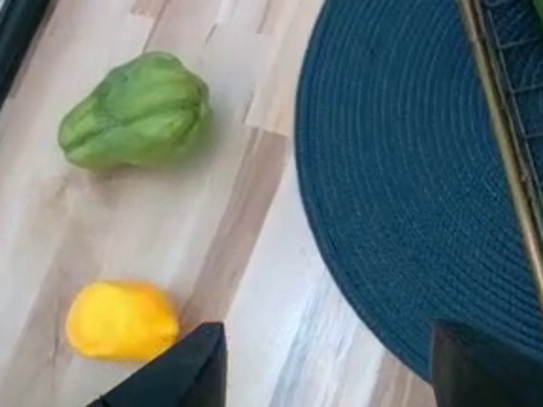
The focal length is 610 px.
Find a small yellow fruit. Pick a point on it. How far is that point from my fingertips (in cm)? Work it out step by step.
Where the fingertips would meet: at (328, 350), depth ≈ 11.0 cm
Small yellow fruit: at (121, 321), depth ≈ 34.1 cm
Forward = object depth - fingertip depth = 34.1 - 11.0 = 23.1 cm
Right of the fingertips ≈ -9.4 cm
Down from the fingertips ≈ 2.4 cm
Total distance = √(forward² + right² + down²) = √(23.1² + (-9.4)² + 2.4²) = 25.1 cm
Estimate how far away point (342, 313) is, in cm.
35.1
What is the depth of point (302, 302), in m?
0.359
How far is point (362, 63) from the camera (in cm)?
37.8
